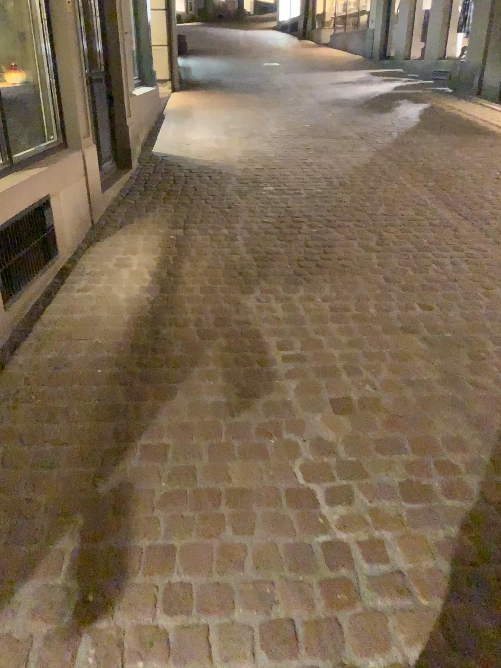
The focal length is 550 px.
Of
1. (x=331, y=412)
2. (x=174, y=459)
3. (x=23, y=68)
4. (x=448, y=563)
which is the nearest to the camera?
(x=448, y=563)

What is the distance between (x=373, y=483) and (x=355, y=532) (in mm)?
206

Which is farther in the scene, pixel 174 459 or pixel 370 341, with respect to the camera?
pixel 370 341

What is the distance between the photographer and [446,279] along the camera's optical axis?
9.88ft

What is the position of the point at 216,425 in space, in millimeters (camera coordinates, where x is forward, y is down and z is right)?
(1921, 341, -114)

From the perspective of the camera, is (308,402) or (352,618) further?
(308,402)

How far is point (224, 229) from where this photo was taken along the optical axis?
359 centimetres

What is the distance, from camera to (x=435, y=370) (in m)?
2.24

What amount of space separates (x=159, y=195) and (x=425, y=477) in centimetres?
312

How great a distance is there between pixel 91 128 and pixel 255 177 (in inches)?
54.0

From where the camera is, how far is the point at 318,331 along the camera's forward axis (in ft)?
8.18

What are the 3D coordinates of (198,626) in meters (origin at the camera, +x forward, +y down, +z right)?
(1.29, 0.70, -0.12)

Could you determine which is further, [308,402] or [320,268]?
[320,268]

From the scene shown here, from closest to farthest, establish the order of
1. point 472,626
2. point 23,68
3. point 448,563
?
point 472,626 < point 448,563 < point 23,68

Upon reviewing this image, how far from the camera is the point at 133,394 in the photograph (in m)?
2.07

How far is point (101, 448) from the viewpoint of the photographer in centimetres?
180

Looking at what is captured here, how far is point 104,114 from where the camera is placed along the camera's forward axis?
4.24 metres

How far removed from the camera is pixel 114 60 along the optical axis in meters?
4.37

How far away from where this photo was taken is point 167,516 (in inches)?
61.6

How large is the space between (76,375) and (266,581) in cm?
114

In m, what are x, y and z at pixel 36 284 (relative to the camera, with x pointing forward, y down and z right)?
(2.67, -0.20, -1.02)

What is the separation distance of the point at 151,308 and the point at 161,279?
32 centimetres

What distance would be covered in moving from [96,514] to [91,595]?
0.25 metres
